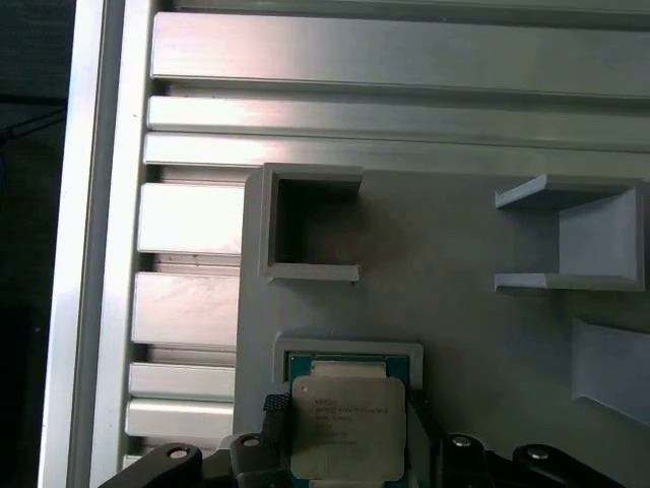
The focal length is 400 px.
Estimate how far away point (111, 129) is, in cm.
18.4
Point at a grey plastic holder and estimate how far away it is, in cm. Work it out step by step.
Position in the image: (599, 236)
Edges: (569, 288), (571, 177)
Size in pixels = sqrt((571 - 569)^2 + (288 - 177)^2) = 111 px
True size: about 3.7 cm
Distance = focal length * true size / size in pixels = 400 * 3.7 / 111 = 13.3 cm
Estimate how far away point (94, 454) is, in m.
0.174
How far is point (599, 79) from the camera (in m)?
0.182
